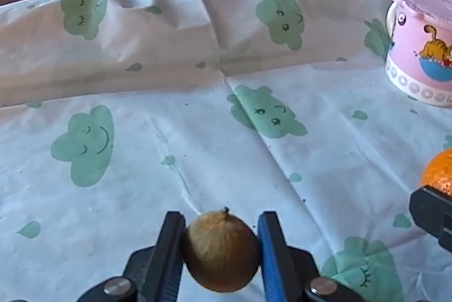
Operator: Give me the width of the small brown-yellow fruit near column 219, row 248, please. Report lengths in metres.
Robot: roughly 0.027 m
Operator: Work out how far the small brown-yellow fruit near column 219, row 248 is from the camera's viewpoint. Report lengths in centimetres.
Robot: roughly 10.2 cm
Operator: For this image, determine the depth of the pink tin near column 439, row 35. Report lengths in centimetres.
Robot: roughly 22.1 cm
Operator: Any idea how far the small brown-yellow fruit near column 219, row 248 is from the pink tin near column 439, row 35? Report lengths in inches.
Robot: roughly 9.5 in
